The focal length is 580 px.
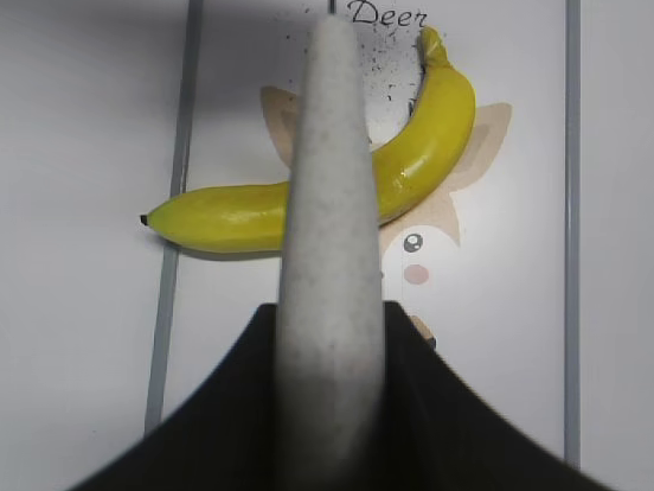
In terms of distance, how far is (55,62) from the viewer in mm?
329

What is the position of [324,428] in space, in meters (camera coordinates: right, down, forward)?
(0.000, 0.027, 0.087)

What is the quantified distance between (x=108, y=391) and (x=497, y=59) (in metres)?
0.28

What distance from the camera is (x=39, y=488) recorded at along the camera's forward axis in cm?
30.5

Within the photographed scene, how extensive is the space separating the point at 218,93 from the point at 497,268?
18.1 centimetres

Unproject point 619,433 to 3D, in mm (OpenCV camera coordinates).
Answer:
(151, 97, 304)

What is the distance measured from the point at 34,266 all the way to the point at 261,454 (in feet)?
0.91

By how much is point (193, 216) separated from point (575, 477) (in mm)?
242

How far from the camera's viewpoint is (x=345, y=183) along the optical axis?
10.9 centimetres

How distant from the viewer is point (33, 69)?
329 mm

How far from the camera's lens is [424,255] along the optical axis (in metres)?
0.31

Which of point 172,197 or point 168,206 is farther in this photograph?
point 172,197

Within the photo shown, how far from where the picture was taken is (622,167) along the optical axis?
1.042ft

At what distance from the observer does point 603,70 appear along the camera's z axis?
323mm

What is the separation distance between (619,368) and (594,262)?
0.185 ft

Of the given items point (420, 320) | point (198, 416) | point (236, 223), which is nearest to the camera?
point (198, 416)

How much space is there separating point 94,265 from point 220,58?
0.13 m

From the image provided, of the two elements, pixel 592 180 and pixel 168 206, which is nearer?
pixel 168 206

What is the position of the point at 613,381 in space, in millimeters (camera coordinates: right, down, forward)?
(150, 71, 307)

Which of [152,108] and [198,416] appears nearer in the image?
[198,416]

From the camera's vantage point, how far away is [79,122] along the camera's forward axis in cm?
32.5

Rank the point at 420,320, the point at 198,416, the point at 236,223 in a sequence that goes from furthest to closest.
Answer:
the point at 420,320, the point at 236,223, the point at 198,416

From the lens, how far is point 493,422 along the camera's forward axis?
78 millimetres
